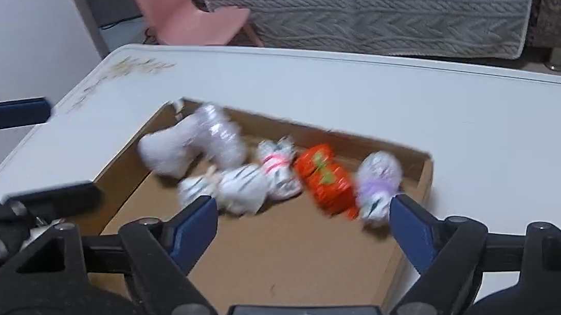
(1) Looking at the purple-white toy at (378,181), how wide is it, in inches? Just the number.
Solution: 1.5
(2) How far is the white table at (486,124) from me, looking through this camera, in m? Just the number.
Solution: 0.383
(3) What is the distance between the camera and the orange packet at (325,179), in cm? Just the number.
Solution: 32.4
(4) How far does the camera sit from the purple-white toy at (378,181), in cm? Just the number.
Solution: 29.9
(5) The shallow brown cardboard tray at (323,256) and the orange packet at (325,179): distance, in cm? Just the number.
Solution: 6.7
